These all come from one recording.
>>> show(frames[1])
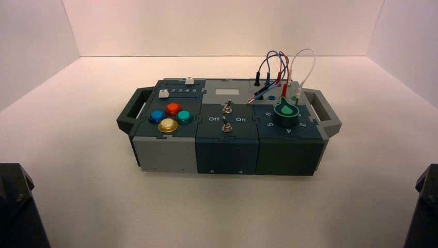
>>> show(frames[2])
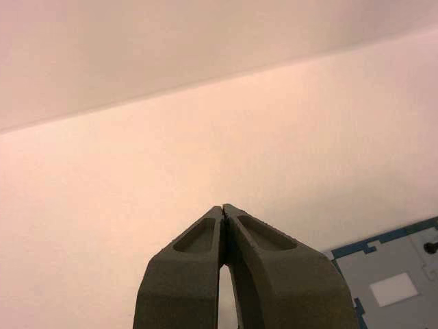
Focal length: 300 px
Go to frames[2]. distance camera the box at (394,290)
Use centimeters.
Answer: The depth is 35.4 centimeters.
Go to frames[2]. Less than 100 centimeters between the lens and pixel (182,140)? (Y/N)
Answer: Y.
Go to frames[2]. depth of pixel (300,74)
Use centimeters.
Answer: Somewhere near 63.6 centimeters.
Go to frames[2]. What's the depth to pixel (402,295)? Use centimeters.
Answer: The camera is 35.1 centimeters from pixel (402,295).
